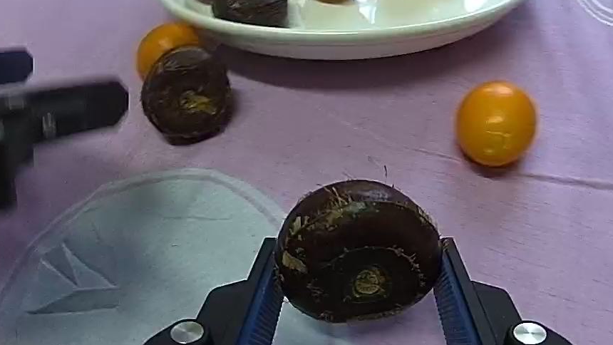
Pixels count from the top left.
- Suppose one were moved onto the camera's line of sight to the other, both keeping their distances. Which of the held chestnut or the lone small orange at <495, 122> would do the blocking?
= the held chestnut
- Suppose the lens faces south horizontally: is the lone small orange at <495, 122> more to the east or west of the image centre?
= west
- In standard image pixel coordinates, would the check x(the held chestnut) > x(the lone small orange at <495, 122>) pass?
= no
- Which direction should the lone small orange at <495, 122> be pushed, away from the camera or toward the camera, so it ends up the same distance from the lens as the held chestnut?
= toward the camera
